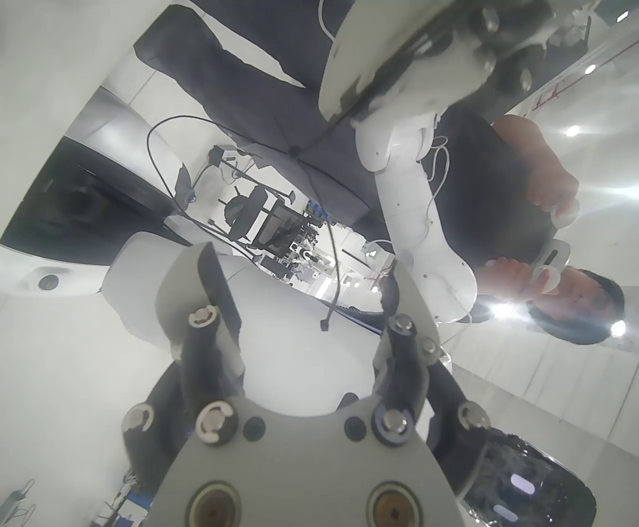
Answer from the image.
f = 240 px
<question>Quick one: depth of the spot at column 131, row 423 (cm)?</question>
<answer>Roughly 6.5 centimetres</answer>
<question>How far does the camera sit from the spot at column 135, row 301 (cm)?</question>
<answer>Roughly 39.3 centimetres</answer>
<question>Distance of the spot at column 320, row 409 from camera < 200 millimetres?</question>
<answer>No</answer>
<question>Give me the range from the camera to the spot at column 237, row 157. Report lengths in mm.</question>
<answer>Roughly 1794 millimetres</answer>
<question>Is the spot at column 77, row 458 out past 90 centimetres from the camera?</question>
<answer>Yes</answer>
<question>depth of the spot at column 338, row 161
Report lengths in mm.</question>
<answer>Roughly 541 millimetres</answer>
